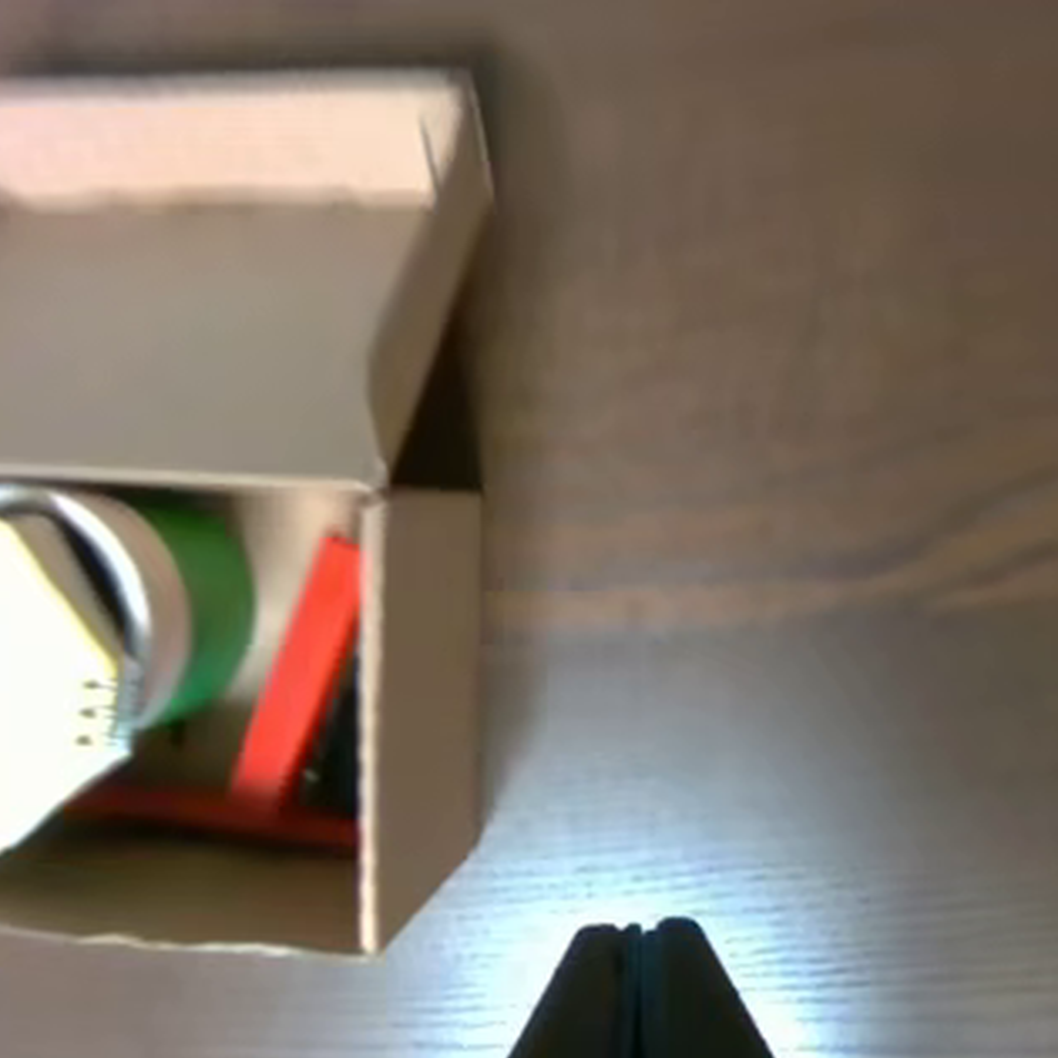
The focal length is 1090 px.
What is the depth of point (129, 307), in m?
0.36
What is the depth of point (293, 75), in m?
0.40
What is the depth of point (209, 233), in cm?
38.7
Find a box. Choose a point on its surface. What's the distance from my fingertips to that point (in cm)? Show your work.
Where the fingertips would meet: pixel (643, 1000), depth ≈ 9.5 cm
Box: pixel (122, 300), depth ≈ 36.6 cm
Ahead = object depth − fingertip depth = 36.6 − 9.5 = 27.1 cm
Right of the fingertips ≈ -17.6 cm
Down from the fingertips ≈ -13.6 cm
Distance = √(ahead² + right² + down²) = √(27.1² + (-17.6)² + (-13.6)²) = 35.1 cm
